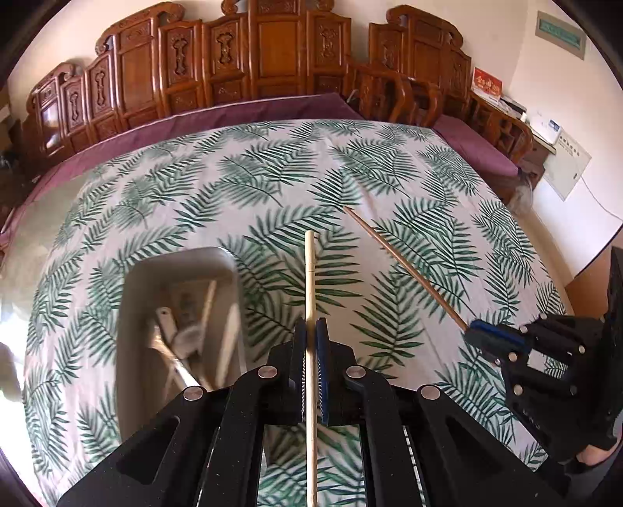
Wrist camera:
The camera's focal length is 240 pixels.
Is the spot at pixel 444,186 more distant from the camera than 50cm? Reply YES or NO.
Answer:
NO.
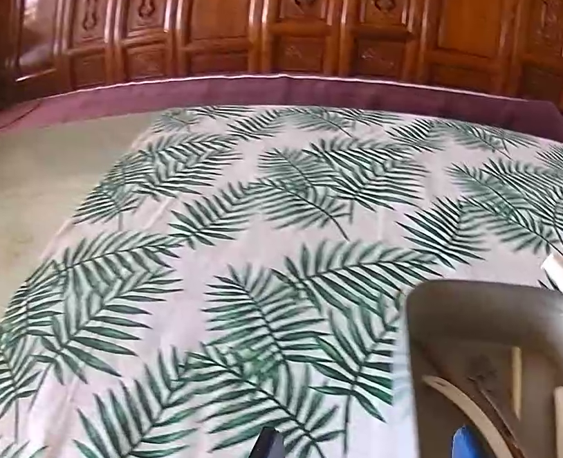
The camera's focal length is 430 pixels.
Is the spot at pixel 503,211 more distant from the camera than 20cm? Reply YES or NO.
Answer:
YES.
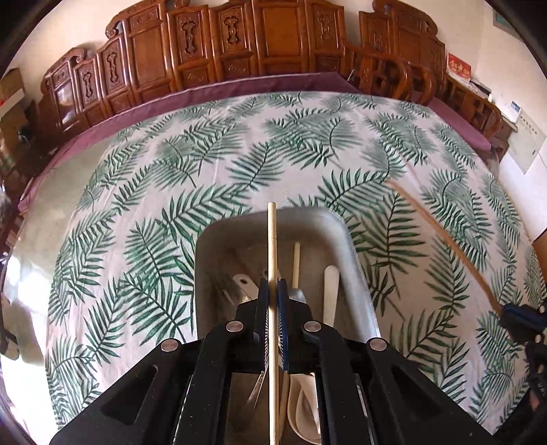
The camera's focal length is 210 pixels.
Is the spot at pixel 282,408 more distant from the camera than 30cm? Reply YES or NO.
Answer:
NO.
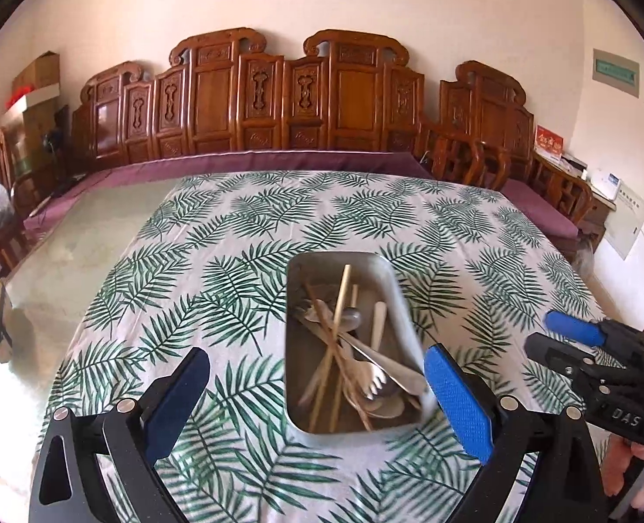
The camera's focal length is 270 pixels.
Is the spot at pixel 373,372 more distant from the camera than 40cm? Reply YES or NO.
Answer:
NO.
